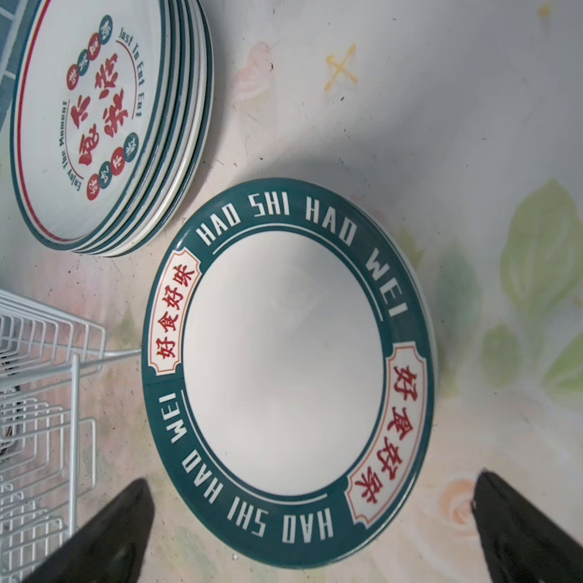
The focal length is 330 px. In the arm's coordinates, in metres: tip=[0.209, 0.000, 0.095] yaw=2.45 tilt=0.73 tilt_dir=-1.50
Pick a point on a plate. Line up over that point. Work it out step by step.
Plate: pixel (290, 359)
Spot straight below the gripper: (379, 430)
Error right in the image ≈ -0.055 m
Error up in the image ≈ 0.026 m
Image right, in the arm's axes = (cos(yaw), sin(yaw)) = (cos(2.45), sin(2.45)) = (-0.770, 0.638)
Image up, in the arm's axes = (-sin(yaw), cos(yaw)) = (-0.638, -0.770)
Move = error right × image right + error up × image up = -0.055 × (-0.770, 0.638) + 0.026 × (-0.638, -0.770) = (0.026, -0.055) m
Goal = tip + move = (0.209, 0.000) + (0.026, -0.055) = (0.235, -0.055) m
Length of the move = √(0.026² + (-0.055)²) = 0.061 m
Lined up already (within 0.02 m)? 0.061 ≥ 0.02, so no
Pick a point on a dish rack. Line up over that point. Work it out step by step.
Dish rack: pixel (44, 462)
Spot straight below the gripper: (379, 430)
Error right in the image ≈ -0.384 m
Error up in the image ≈ -0.097 m
Image right, in the arm's axes = (cos(yaw), sin(yaw)) = (cos(2.45), sin(2.45)) = (-0.770, 0.638)
Image up, in the arm's axes = (-sin(yaw), cos(yaw)) = (-0.638, -0.770)
Move = error right × image right + error up × image up = -0.384 × (-0.770, 0.638) + (-0.097) × (-0.638, -0.770) = (0.358, -0.170) m
Goal = tip + move = (0.209, 0.000) + (0.358, -0.170) = (0.567, -0.170) m
Length of the move = √(0.358² + (-0.170)²) = 0.396 m
Lined up already (within 0.02 m)? 0.396 ≥ 0.02, so no
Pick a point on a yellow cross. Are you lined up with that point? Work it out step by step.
Yellow cross: pixel (338, 65)
Spot straight below the gripper: (379, 430)
Error right in the image ≈ -0.030 m
Error up in the image ≈ 0.183 m
Image right, in the arm's axes = (cos(yaw), sin(yaw)) = (cos(2.45), sin(2.45)) = (-0.770, 0.638)
Image up, in the arm's axes = (-sin(yaw), cos(yaw)) = (-0.638, -0.770)
Move = error right × image right + error up × image up = -0.030 × (-0.770, 0.638) + 0.183 × (-0.638, -0.770) = (-0.094, -0.160) m
Goal = tip + move = (0.209, 0.000) + (-0.094, -0.160) = (0.115, -0.160) m
Length of the move = √((-0.094)² + (-0.160)²) = 0.186 m
Lined up (within 0.02 m)? 0.186 ≥ 0.02, so no
